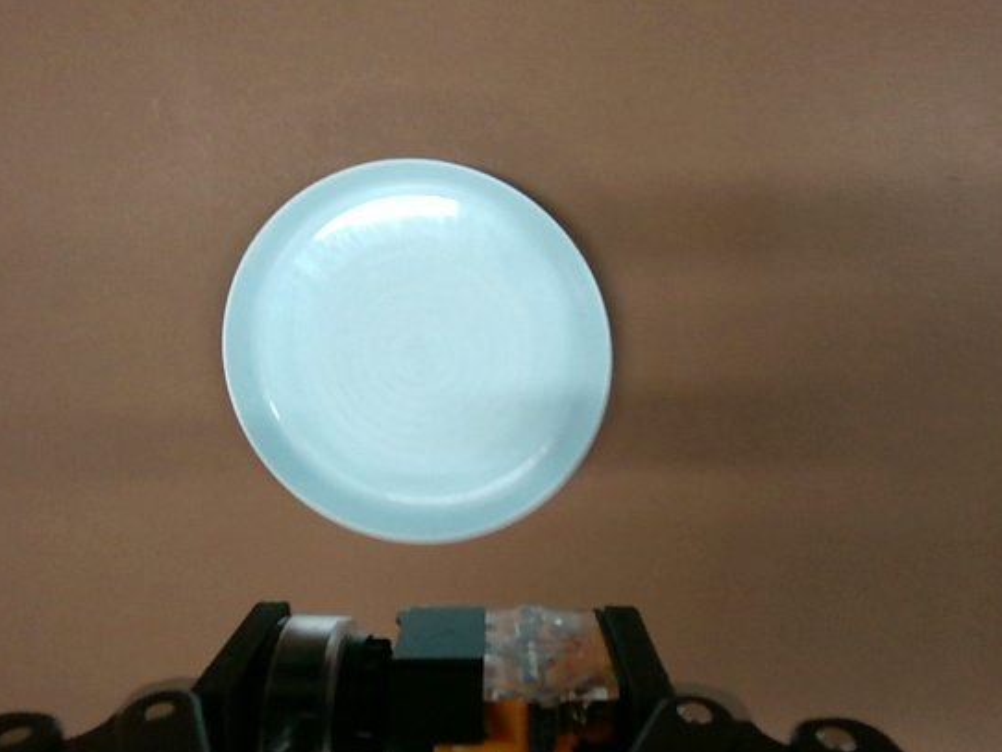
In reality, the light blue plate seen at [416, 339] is 18 cm wide.
